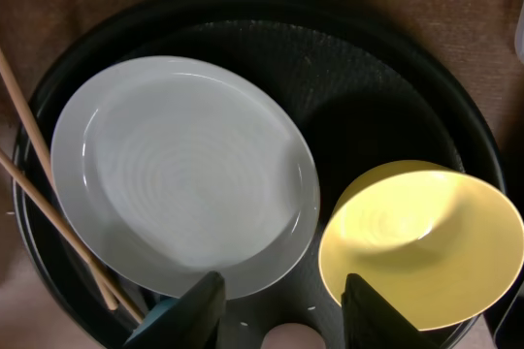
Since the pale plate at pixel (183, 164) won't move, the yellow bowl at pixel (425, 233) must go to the left in the image to meet it.
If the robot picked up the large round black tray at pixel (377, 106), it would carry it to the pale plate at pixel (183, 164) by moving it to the left in the frame.
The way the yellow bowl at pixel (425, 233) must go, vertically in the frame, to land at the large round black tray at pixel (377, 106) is up.
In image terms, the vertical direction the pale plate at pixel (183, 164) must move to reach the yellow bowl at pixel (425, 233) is down.
